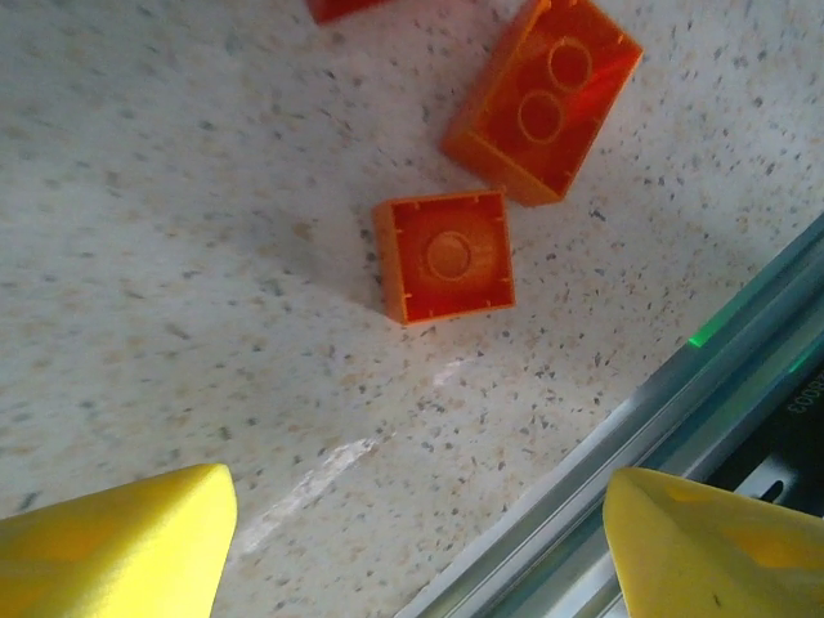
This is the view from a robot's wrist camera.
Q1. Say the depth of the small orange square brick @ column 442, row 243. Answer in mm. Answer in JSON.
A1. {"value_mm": 130}

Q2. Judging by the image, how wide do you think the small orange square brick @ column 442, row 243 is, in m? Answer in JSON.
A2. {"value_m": 0.035}

